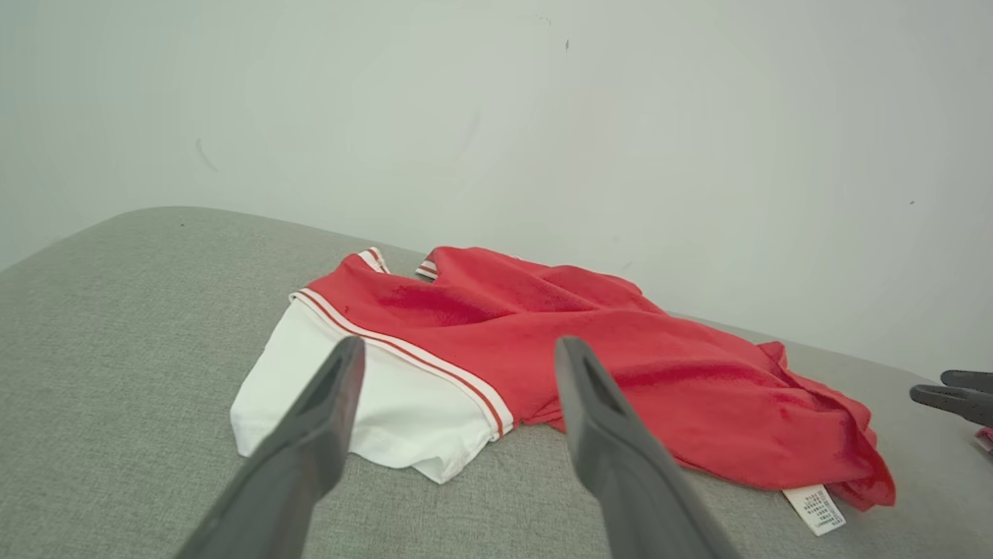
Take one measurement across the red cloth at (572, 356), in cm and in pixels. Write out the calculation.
Actual span: about 35.3 cm
Edges: (333, 306), (868, 420)
Span in pixels = sqrt((868 - 333)^2 + (420 - 306)^2) = 547 px
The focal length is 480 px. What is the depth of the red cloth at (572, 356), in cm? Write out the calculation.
Distance = focal length * actual span / span in pixels = 480 * 35.3 / 547 = 31.0 cm
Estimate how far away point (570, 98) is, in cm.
56.7
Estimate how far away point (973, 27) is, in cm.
55.2
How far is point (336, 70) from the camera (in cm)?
54.2
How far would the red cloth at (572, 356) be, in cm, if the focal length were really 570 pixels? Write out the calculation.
Distance = focal length * actual span / span in pixels = 570 * 35.3 / 547 = 36.8 cm
